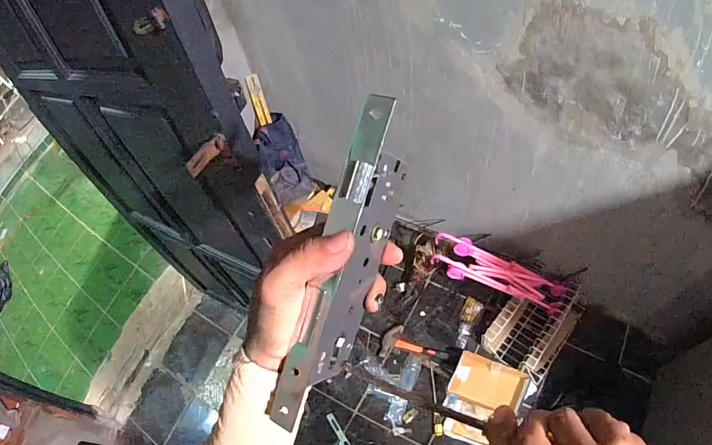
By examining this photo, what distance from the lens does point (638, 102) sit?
766 mm

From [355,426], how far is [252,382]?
127.3 cm

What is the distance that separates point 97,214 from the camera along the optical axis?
7.116 ft

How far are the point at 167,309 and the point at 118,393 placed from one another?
0.49 meters

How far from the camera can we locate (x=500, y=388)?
133.0cm

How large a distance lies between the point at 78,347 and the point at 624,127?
8.043ft

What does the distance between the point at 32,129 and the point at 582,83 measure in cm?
408.9

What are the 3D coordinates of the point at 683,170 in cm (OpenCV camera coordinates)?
(89.6, -16.4, 80.8)

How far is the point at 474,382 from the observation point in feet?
4.42

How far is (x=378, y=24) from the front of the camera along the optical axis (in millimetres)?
1044

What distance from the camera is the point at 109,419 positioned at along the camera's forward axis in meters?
1.40

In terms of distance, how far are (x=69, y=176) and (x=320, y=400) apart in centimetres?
266.6

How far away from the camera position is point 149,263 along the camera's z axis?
188.9cm

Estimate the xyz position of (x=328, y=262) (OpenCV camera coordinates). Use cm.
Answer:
(-1.6, 2.4, 23.5)

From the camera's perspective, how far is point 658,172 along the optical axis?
867 millimetres

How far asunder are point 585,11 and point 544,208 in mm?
727

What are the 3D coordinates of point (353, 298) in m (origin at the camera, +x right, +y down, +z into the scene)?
(-0.002, 0.055, 0.282)

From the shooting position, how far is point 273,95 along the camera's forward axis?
1.56 m
